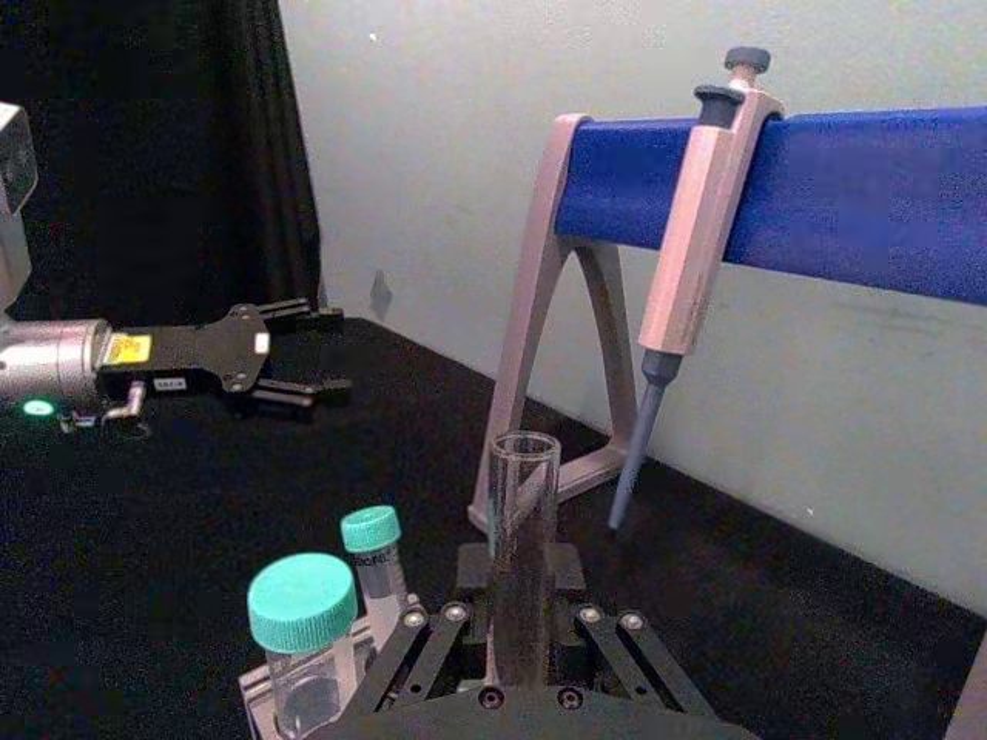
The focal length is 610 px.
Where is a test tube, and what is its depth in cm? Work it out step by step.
Position in the image: (522, 501)
Endpoints: (492, 558), (551, 560)
Span in the image = sqrt((551 - 492)^2 + (560 - 558)^2) = 59 px
Physical span: about 1.4 cm
Depth = focal length * physical span / span in the image = 610 * 1.4 / 59 = 14.5 cm
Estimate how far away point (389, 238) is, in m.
0.812
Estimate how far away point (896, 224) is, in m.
0.230
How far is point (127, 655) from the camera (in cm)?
33.6
